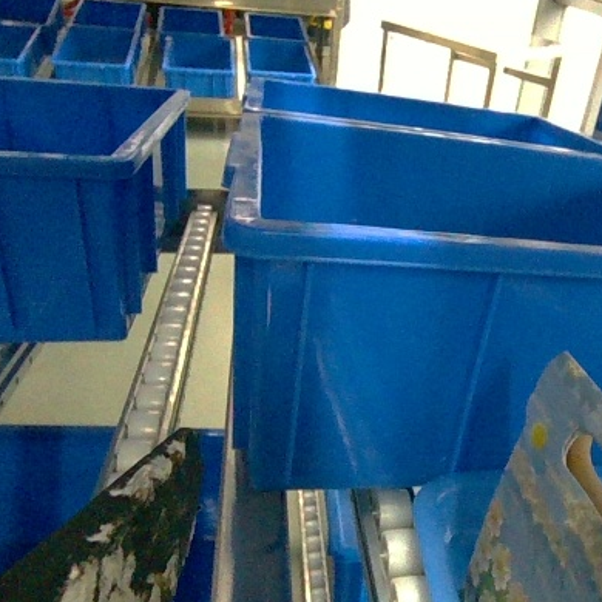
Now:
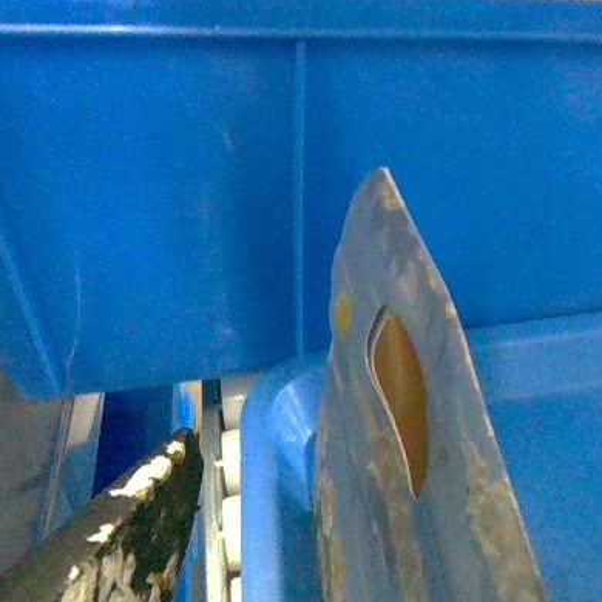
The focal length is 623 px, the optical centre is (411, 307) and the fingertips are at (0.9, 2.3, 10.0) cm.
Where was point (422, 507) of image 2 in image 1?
out of view
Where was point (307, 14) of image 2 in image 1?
[511, 261]
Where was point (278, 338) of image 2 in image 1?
[439, 461]
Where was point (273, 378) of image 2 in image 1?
[434, 488]
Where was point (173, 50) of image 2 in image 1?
[430, 275]
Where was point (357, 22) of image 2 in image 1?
[536, 266]
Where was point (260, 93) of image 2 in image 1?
[469, 302]
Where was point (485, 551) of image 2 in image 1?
out of view
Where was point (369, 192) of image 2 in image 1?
[560, 365]
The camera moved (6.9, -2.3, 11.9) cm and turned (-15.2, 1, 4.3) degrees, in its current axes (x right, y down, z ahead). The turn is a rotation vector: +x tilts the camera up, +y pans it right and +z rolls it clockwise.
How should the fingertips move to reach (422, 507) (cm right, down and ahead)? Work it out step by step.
In image 1: out of view, so can't triangulate
Estimated depth ≈ 10.9 cm
Right of the camera = (x - centre x) * depth / focal length = (422 - 411) * 10.9 / 623 = 0.2 cm
Down from the camera = (y - centre y) * depth / focal length = (507 - 307) * 10.9 / 623 = 3.5 cm
From the fingertips = (right, down, depth) - fingertips = (0.2, 3.5, 10.9) - (0.9, 2.3, 10.0) = (-0.7, 1.2, 0.9) cm
Between the fingers? maybe
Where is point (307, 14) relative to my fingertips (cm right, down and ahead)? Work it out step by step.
In image 1: (511, 261)
Lens distortion: small
With the camera's turn undone = (511, 261) rotated by (15.2, -1, -4.3) degrees = (495, 80)
Parallax in x = 495 - 307 = 188 px
Pixels from centre = 495 - 411 = 84 px
Depth = (focal length * move right - pixels from centre * move ahead) / parallax = (623 * 6.9 - 84 * 11.9) / 188 = (4298.7 - 999.6) / 188 = 3299.1 / 188 = 17.5 cm
Right of the camera = (x - centre x) * depth / focal length = (307 - 411) * 17.5 / 623 = -2.9 cm
Down from the camera = (y - centre y) * depth / focal length = (14 - 307) * 17.5 / 623 = -8.2 cm
From the fingertips = (right, down, depth) - fingertips = (-2.9, -8.2, 17.5) - (0.9, 2.3, 10.0) = (-3.8, -10.5, 7.5) cm
Between the fingers? no
